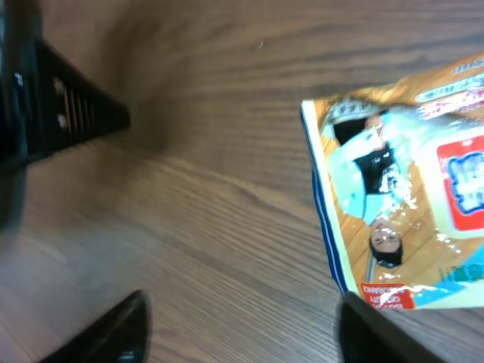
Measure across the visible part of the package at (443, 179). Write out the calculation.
Actual size ≈ 13.7 cm
Edges: (439, 68), (448, 307)
Size in pixels = √((448 - 439)² + (307 - 68)²) = 239 px
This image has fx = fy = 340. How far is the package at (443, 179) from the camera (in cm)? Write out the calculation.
Depth = focal length × actual size / size in pixels = 340 × 13.7 / 239 = 19.5 cm
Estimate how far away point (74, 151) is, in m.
0.395
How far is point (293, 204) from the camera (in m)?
0.245
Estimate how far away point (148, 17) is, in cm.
31.2
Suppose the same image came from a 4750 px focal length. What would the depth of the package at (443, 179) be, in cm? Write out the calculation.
Depth = focal length × actual size / size in pixels = 4750 × 13.7 / 239 = 272.3 cm
